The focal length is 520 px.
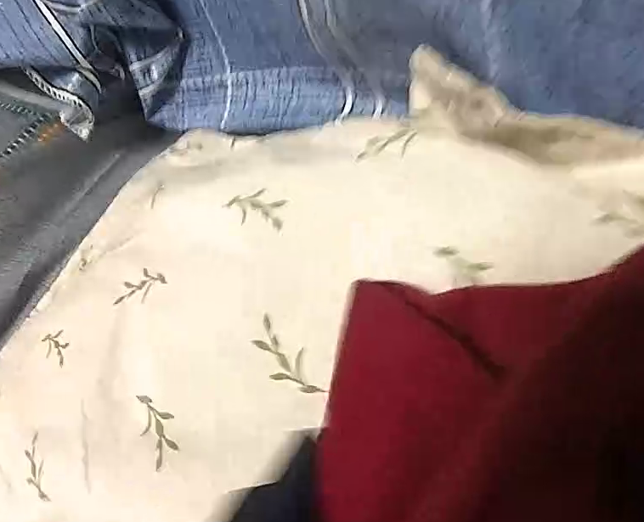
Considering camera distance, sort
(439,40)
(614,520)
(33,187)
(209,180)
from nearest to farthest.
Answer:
(614,520) → (439,40) → (209,180) → (33,187)

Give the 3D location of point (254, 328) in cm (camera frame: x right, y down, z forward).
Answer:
(-2.0, 1.9, 14.7)

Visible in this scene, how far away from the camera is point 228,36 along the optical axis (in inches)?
8.78

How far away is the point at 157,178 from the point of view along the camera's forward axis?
0.23m

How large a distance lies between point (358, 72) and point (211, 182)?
68mm

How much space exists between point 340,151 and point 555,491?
12.4 centimetres

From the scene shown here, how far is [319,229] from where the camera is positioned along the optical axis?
0.510 ft

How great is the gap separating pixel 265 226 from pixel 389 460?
0.09 m

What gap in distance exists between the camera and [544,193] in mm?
138

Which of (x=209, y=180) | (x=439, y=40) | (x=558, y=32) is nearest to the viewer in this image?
(x=558, y=32)

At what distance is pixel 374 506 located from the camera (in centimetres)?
9.2

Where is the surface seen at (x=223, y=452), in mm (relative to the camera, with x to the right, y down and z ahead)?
(-28, 49, 130)

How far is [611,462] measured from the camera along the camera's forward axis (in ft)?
0.27

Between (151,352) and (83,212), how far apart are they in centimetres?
13.4

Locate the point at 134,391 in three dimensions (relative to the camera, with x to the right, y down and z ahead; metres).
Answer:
(-0.060, 0.038, 0.151)

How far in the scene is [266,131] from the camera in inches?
9.31

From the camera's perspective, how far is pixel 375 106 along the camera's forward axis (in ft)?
0.63

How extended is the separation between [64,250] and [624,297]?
24.6cm

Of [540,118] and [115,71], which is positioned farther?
[115,71]

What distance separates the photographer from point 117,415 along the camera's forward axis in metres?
0.15

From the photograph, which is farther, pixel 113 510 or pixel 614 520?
pixel 113 510
